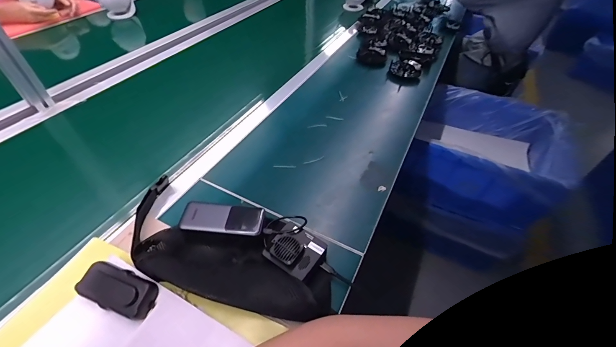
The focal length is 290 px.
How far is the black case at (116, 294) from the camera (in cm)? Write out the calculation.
Edges: (82, 277), (155, 305)
Actual size ≈ 11.0 cm
Apparent size = √((155 - 82)² + (305 - 277)²) = 78 px
Distance from the camera = focal length · actual size / apparent size = 290 · 11.0 / 78 = 40.9 cm
